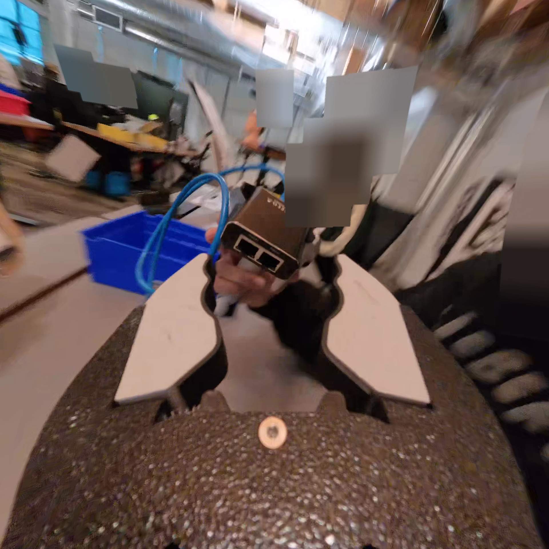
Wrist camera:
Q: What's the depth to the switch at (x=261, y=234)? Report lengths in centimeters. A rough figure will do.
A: 15 cm
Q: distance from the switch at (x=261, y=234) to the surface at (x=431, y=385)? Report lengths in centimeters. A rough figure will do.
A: 11 cm
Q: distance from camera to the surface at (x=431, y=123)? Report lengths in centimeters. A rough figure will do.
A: 335 cm
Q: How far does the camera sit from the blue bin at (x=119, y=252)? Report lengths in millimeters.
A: 410 mm
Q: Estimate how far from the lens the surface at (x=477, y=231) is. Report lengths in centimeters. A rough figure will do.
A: 69 cm
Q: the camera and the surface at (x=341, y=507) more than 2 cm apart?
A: yes
